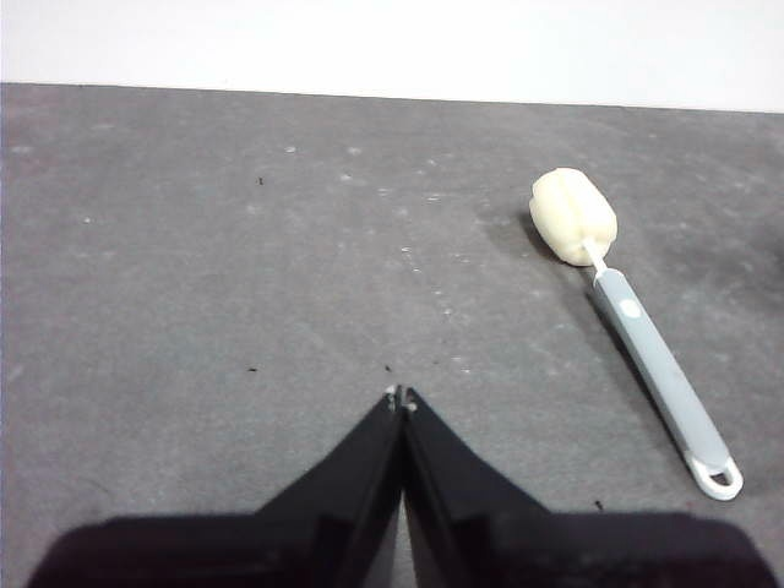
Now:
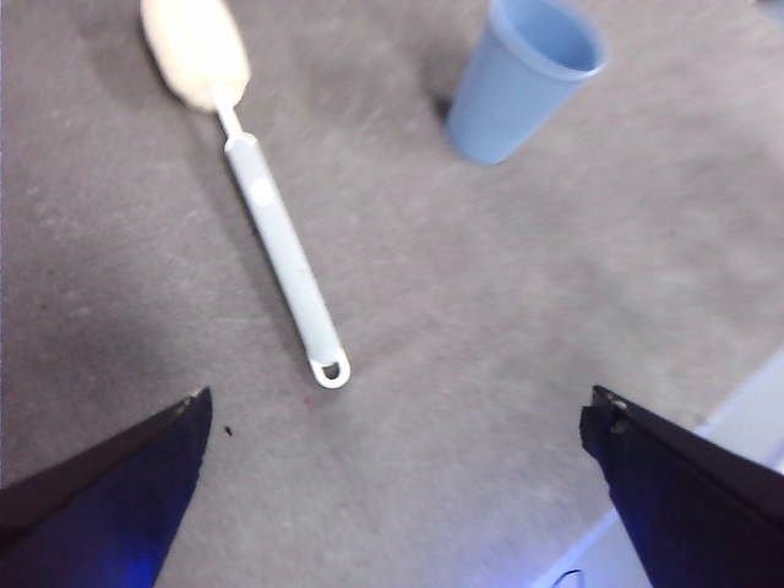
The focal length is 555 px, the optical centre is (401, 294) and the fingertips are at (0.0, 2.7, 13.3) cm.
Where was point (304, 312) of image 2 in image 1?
[680, 408]
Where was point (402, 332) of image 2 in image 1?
out of view
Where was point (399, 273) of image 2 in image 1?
out of view
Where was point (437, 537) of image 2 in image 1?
out of view
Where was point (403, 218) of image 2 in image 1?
[781, 366]
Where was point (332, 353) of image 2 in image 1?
[718, 457]
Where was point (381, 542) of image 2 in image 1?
out of view
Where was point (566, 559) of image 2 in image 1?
out of view
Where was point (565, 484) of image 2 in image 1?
out of view
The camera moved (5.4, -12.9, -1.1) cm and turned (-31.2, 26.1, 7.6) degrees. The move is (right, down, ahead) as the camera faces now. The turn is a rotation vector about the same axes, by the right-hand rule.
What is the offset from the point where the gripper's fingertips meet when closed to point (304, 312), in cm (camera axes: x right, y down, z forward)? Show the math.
In image 1: (680, 408)
Lens distortion: small
With the camera's turn undone = (680, 408) rotated by (31.2, -26.1, -7.6) degrees = (400, 76)
Shift in y = 76 − 312 = -236 px
Pixels from centre = 76 − 294 = -218 px
Depth = (focal length × move down − pixels from centre × move ahead) ÷ shift = (555 × (-12.9) − (-218) × (-1.1)) ÷ (-236) = (-7159.5 − 239.8) ÷ (-236) = -7399.3 ÷ (-236) = 31.4 cm
Right of the camera = (x − centre x) × depth ÷ focal length = (304 − 401) × 31.4 ÷ 555 = -5.5 cm
Down from the camera = (y − centre y) × depth ÷ focal length = (312 − 294) × 31.4 ÷ 555 = 1.0 cm
Offset = (right, down, depth) − fingertips = (-5.5, 1.0, 31.4) − (0.0, 2.7, 13.3) = (-5.5, -1.7, 18.1) cm
Would the fingertips close on that exact spot? no
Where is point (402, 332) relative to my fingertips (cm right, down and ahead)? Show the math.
In image 1: out of view, so can't triangulate
Depth by eye ≈ 34.7 cm
Right of the camera = (x − centre x) × depth ÷ focal length = (402 − 401) × 34.7 ÷ 555 = 0.1 cm
Down from the camera = (y − centre y) × depth ÷ focal length = (332 − 294) × 34.7 ÷ 555 = 2.4 cm
Offset = (right, down, depth) − fingertips = (0.1, 2.4, 34.7) − (0.0, 2.7, 13.3) = (0.1, -0.3, 21.4) cm
Would the fingertips close on that exact spot? no
